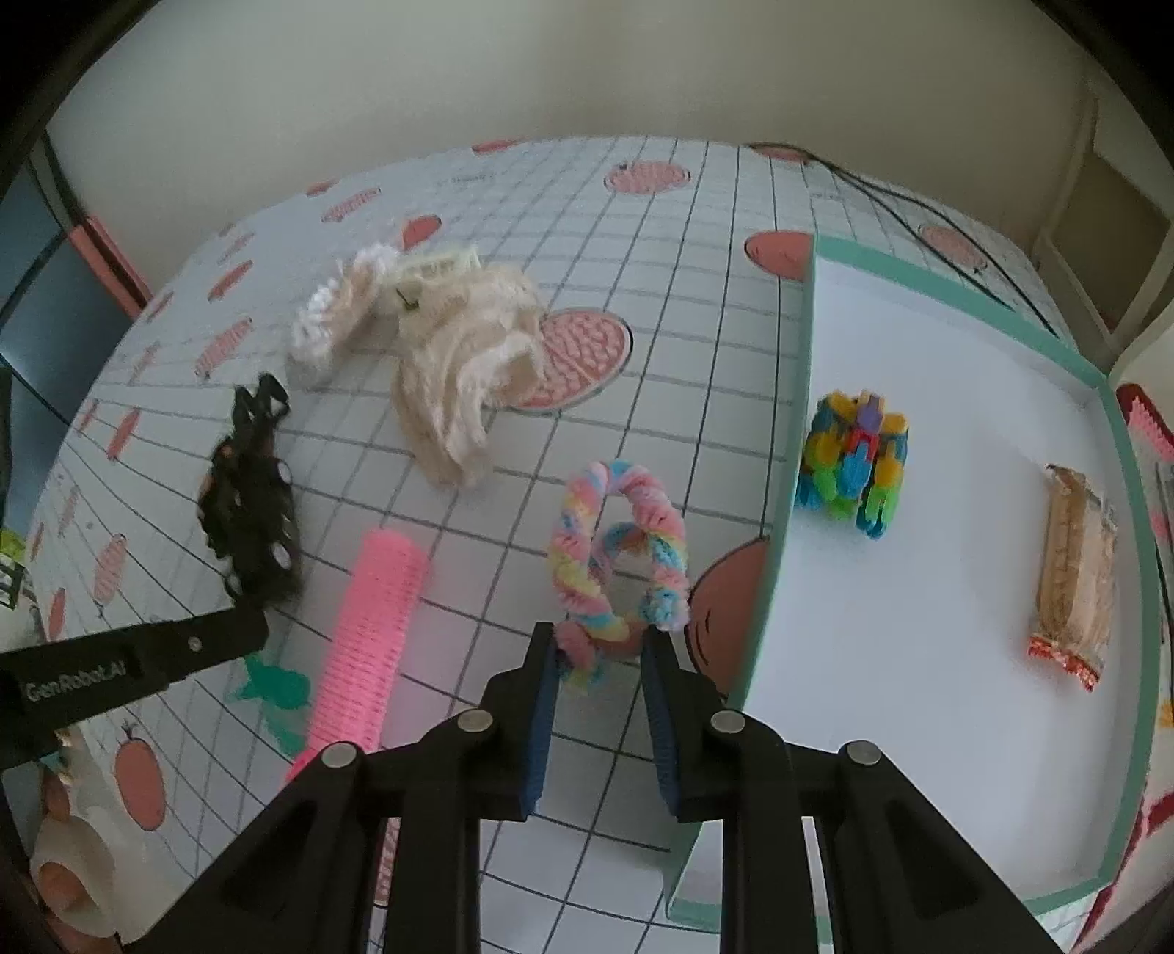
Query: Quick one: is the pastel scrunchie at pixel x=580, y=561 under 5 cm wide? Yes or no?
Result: Yes.
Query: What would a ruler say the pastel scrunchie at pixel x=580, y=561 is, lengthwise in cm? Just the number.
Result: 4.8
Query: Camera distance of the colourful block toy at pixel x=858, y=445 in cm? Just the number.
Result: 12.0
